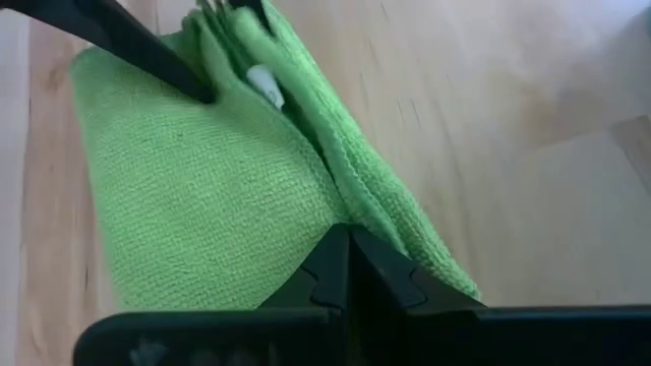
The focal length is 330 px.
depth at the spot at pixel (426,225) (centimetres): 10
the spot at pixel (243,29) range from camera (centimetres): 12
dist the spot at pixel (351,147) to the spot at pixel (484,86) (centimetres): 6
the spot at pixel (484,86) depth estimate (centimetres): 13
the spot at pixel (124,113) distance from lens (centimetres): 13
the spot at pixel (263,228) camera range (centimetres): 11
the spot at pixel (351,147) distance to camera (centimetres): 11
